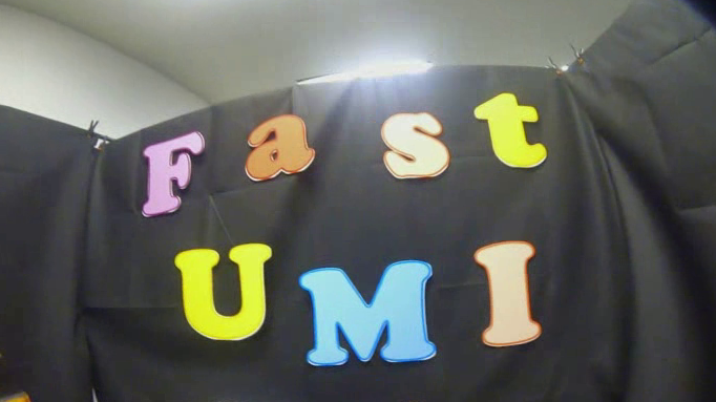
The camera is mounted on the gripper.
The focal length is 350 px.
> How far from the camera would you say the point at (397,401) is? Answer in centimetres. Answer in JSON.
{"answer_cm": 67.3}
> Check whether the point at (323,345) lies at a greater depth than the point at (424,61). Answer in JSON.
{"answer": false}
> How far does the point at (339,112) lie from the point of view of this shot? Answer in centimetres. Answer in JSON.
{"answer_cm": 104.5}
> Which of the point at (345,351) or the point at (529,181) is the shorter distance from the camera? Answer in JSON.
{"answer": "point at (345,351)"}
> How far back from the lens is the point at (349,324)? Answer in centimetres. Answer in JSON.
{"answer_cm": 77.2}
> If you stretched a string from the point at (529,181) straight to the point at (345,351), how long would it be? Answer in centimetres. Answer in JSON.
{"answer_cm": 72.1}
